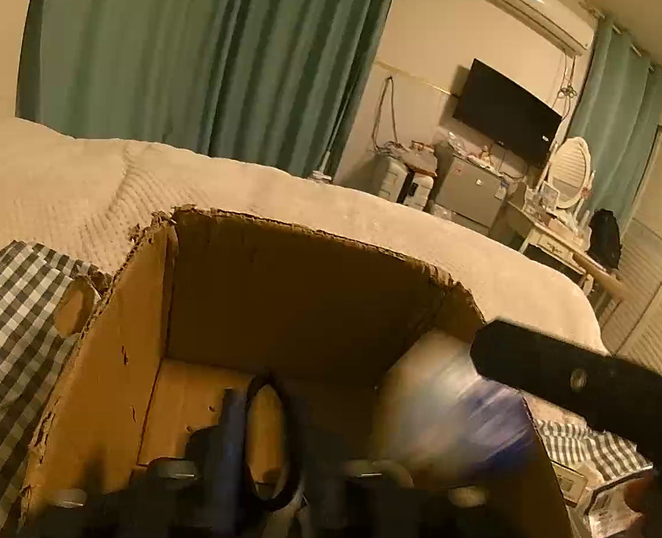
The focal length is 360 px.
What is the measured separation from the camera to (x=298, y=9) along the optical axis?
1718 mm

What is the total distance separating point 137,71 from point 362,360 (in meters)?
1.316

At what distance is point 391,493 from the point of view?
0.071 metres

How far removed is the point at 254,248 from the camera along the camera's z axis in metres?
0.219

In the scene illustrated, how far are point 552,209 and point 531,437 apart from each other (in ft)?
7.674

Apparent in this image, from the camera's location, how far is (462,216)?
187.7cm

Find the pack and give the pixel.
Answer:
[443,413]

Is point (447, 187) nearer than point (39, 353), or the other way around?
point (39, 353)

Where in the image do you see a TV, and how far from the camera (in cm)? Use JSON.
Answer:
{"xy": [504, 114], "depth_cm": 188.6}

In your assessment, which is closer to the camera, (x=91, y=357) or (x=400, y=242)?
(x=91, y=357)

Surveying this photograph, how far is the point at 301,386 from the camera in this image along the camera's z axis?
0.287 meters

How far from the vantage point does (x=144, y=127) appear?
1.265m

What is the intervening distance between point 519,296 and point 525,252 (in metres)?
1.631

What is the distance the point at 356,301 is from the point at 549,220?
2187mm

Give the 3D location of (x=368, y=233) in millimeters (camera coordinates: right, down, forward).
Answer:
(51, -48, 482)

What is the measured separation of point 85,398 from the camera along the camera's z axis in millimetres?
102

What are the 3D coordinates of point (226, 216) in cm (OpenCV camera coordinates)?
(-6.1, -3.2, 20.7)

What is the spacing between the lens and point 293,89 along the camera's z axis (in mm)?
1949

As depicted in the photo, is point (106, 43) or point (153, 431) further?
point (106, 43)
